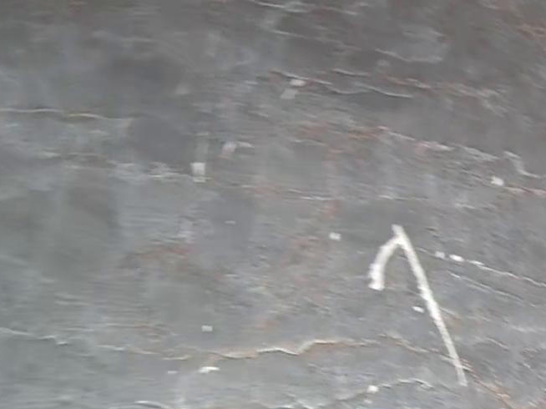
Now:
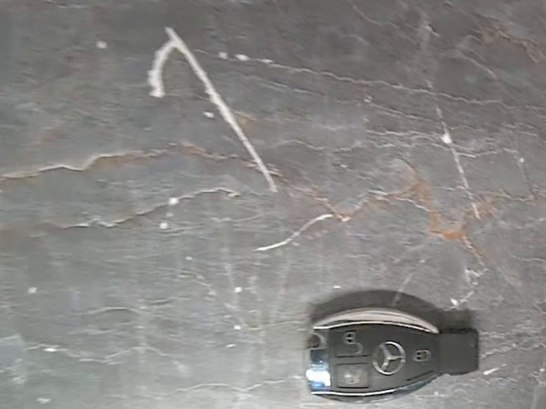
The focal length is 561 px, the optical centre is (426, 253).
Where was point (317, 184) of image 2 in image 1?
[501, 381]
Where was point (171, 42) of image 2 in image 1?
[396, 238]
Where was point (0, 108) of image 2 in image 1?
[232, 289]
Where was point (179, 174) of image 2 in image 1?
[382, 363]
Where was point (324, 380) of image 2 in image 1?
out of view
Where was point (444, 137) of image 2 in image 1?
out of view
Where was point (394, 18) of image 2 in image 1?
out of view
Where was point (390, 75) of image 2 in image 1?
out of view
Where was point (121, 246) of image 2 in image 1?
out of view
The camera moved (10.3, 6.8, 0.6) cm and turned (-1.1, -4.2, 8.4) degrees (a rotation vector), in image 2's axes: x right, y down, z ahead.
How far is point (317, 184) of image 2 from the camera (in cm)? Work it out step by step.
Same point in image 1: (501, 381)
Lens distortion: small, but non-square pixels can throw off triangulation
Depth ≈ 23.5 cm
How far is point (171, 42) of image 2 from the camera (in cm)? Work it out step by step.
Same point in image 1: (396, 238)
Lens distortion: small, but non-square pixels can throw off triangulation
Depth ≈ 21.8 cm
